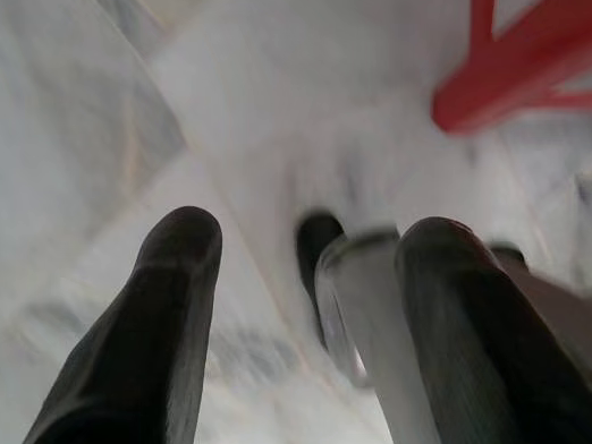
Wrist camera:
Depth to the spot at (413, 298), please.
0.096 m
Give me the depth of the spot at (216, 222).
0.106 m
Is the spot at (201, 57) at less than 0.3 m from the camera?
Nope
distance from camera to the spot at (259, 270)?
0.635 m
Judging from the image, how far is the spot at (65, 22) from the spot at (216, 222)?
0.666 m
